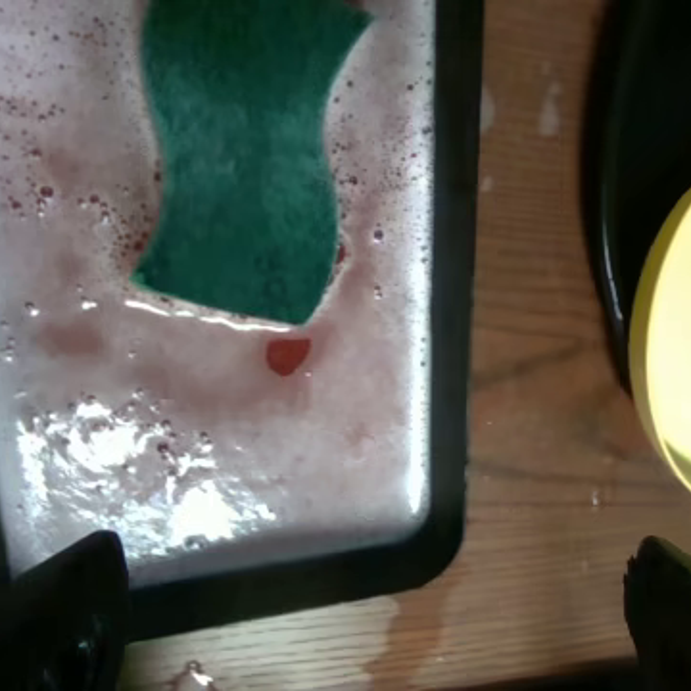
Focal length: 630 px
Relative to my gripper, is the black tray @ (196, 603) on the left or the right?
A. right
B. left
B.
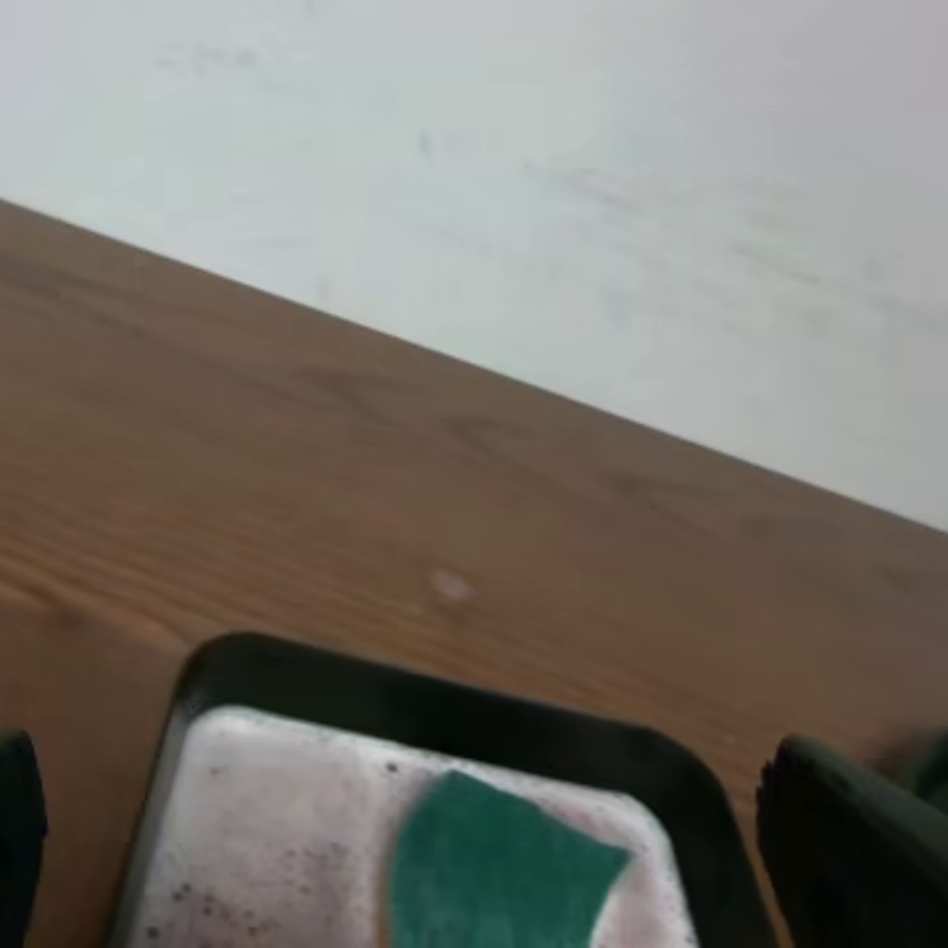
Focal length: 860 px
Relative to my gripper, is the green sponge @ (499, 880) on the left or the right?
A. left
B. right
B.
